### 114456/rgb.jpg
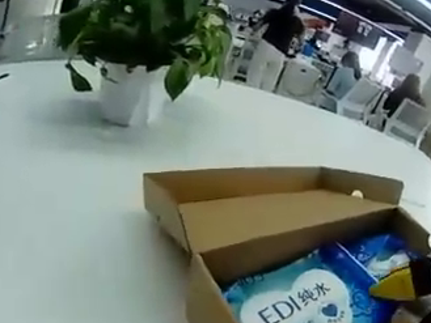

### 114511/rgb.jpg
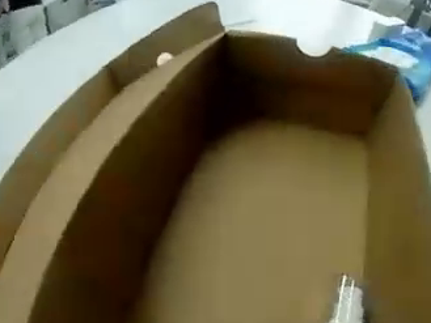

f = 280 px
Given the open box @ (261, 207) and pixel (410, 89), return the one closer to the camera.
The open box @ (261, 207).

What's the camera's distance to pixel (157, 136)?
Around 17.2 centimeters.

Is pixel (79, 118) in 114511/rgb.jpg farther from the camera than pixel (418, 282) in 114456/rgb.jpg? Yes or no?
Yes.

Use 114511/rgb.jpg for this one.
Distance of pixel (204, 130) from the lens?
Around 24.1 centimeters.

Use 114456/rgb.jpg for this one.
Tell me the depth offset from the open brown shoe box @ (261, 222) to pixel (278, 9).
Around 216.2 centimeters.

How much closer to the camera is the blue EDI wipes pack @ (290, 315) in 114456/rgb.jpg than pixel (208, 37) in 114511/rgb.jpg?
4.3 centimeters.

